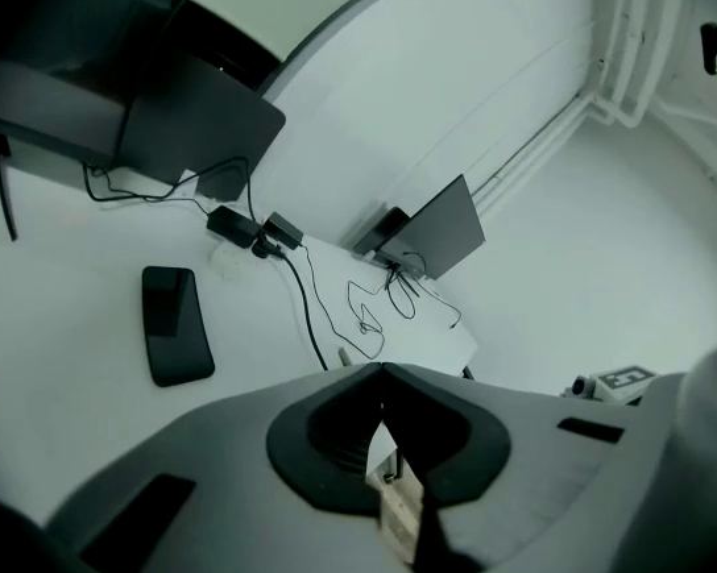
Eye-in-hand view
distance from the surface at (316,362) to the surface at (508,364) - 1382 mm.
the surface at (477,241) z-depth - 888 mm.
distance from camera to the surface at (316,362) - 343 mm.
